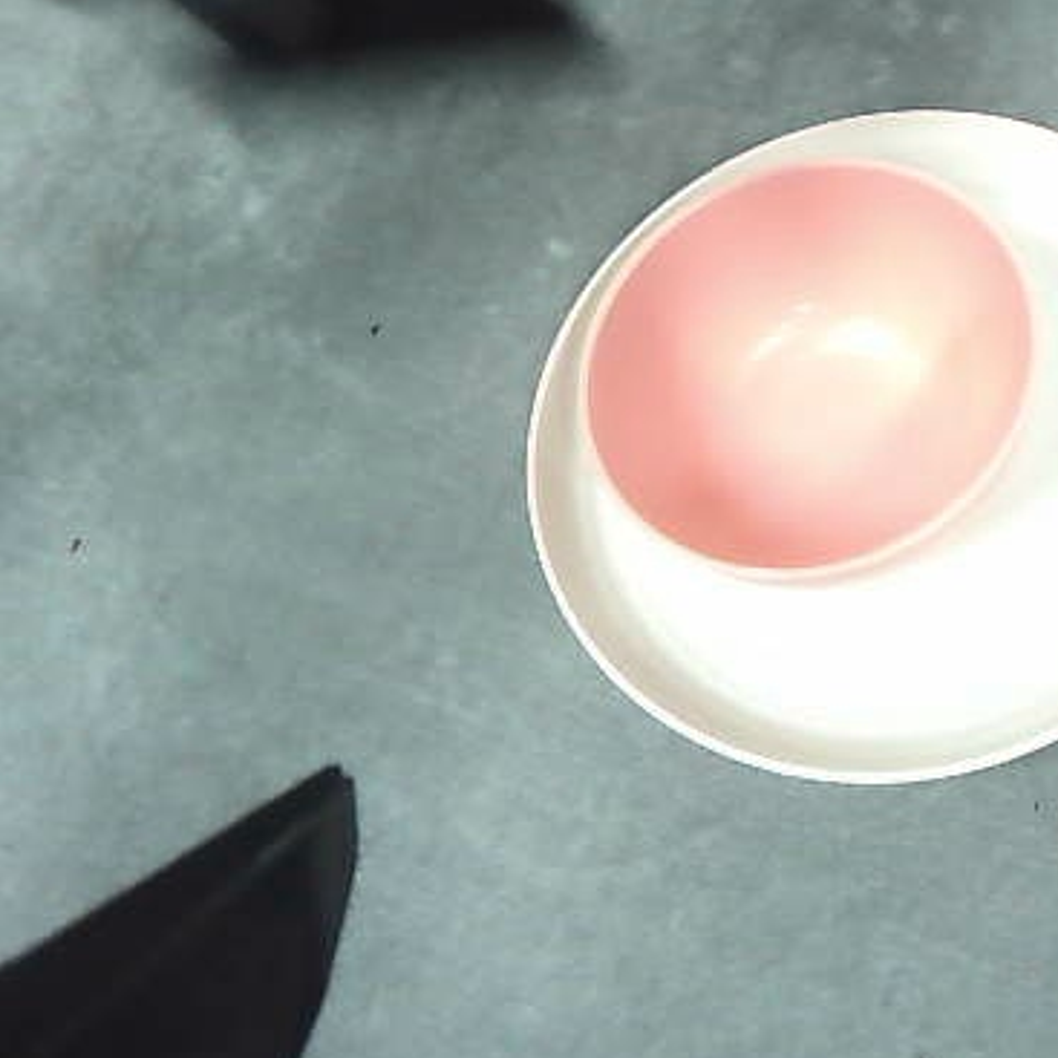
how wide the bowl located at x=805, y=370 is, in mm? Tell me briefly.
The bowl located at x=805, y=370: about 120 mm.

